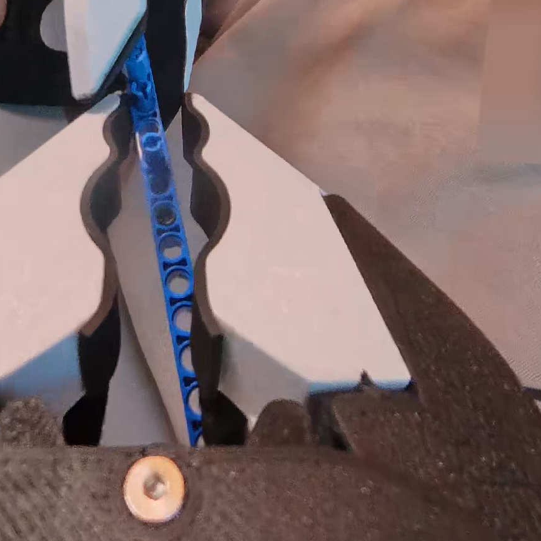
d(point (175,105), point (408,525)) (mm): 117
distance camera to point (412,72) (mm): 256
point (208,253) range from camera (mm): 85
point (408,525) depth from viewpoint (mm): 59
